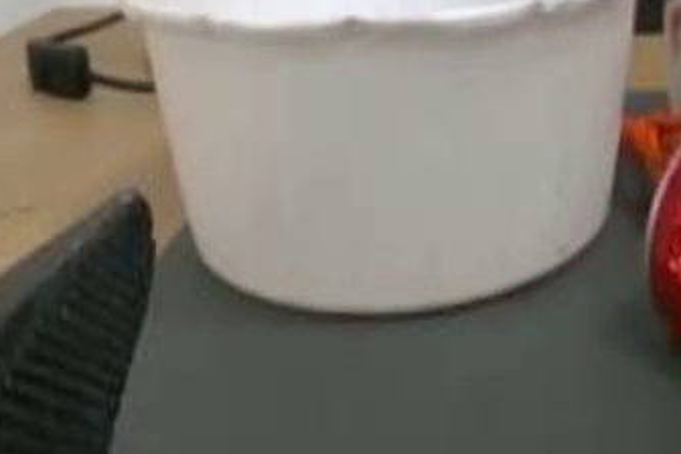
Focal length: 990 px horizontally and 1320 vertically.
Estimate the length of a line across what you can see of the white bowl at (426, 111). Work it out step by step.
Real size ≈ 18.0 cm
Opposite edges: (161, 111), (621, 111)
Size in the image = 621 - 161 = 460 px
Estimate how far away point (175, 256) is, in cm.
42.1
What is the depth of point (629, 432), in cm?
29.8
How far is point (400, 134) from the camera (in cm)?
33.9
